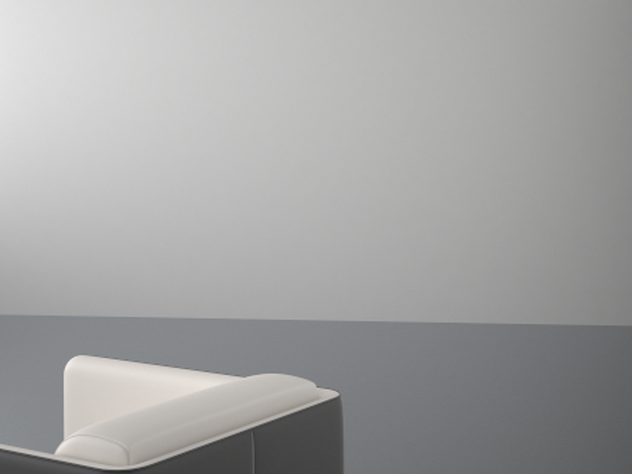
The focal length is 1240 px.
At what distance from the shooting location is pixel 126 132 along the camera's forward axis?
783 centimetres

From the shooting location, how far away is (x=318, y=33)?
24.8 ft

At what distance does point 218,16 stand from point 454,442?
364 cm

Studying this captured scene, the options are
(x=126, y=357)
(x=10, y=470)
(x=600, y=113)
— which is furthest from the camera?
(x=600, y=113)

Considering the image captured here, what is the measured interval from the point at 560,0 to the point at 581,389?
2.58m

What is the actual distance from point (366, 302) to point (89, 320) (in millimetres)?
1705

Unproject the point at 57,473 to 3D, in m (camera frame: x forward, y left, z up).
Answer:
(2.45, 0.48, -0.44)

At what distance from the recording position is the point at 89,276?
26.2 feet

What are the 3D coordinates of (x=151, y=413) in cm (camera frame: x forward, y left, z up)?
(261, 33, -35)

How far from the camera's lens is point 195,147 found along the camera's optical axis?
25.5 ft

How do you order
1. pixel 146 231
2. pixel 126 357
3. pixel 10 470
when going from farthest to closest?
pixel 146 231 > pixel 126 357 > pixel 10 470

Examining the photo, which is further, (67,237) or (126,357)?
(67,237)

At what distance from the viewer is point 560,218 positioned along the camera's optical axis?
7394mm

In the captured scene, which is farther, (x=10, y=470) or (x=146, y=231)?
(x=146, y=231)

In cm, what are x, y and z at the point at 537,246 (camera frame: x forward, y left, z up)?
(744, -134, -6)

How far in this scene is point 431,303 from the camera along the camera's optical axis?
760 cm

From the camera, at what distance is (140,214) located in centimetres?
787

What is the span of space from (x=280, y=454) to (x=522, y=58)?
16.5 feet

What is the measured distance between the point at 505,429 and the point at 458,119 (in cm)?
275

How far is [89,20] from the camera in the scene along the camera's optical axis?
7.80 meters

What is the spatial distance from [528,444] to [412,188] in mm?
2877

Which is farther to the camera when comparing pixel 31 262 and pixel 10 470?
pixel 31 262

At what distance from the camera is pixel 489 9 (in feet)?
24.1
